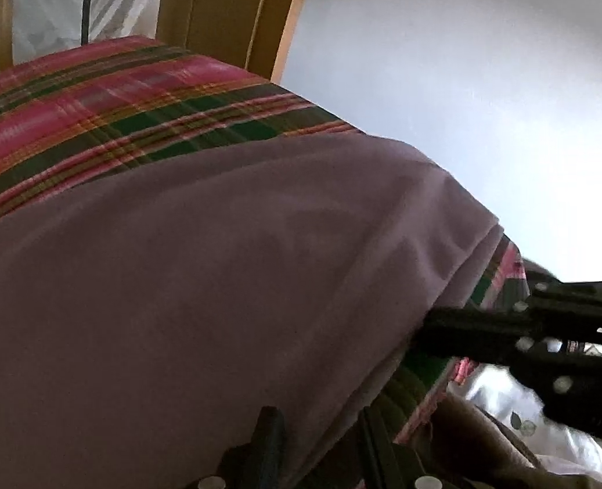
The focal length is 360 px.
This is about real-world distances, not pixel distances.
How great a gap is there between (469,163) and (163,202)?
1065mm

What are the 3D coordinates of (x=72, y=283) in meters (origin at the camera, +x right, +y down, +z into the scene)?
(-0.102, 0.012, 0.137)

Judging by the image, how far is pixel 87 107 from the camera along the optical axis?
0.298 m

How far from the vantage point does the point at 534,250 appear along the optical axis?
0.955 metres

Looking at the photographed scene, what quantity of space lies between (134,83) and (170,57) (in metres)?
0.134

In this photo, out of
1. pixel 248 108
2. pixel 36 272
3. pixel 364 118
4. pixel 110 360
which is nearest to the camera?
pixel 110 360

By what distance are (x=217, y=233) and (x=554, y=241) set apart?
1.085 meters

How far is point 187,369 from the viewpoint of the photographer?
121 mm

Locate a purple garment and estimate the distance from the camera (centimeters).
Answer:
(150, 294), 14.2 centimeters

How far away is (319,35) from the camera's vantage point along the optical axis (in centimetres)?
122.6

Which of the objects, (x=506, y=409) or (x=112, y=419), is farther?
(x=506, y=409)

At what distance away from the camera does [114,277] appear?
0.145m

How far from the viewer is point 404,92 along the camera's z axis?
1093 mm

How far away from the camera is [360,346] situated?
145 millimetres

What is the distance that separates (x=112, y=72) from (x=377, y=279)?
43.0 cm

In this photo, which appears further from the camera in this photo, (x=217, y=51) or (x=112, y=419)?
(x=217, y=51)

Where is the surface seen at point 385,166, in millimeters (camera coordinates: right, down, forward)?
(61, -59, 258)

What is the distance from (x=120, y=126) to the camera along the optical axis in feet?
0.902
